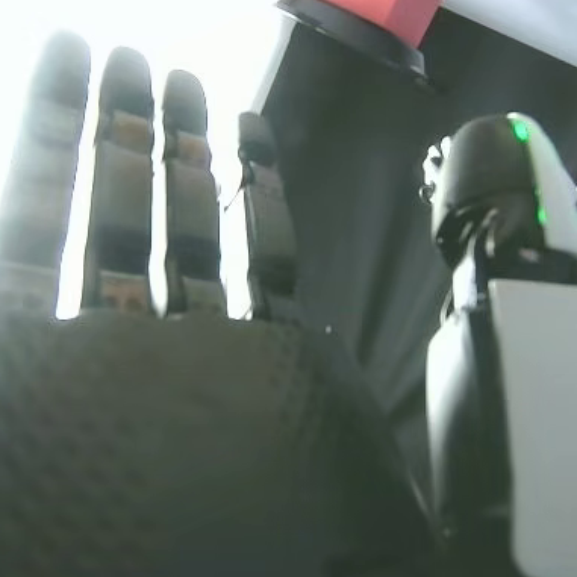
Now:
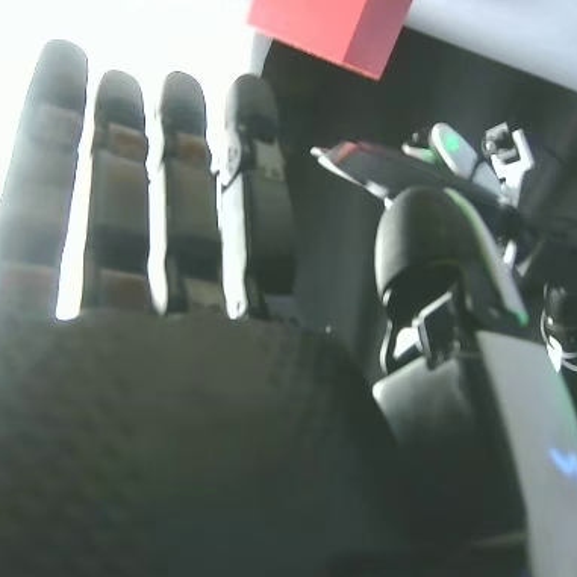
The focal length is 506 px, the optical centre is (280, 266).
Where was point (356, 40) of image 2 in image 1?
[400, 2]
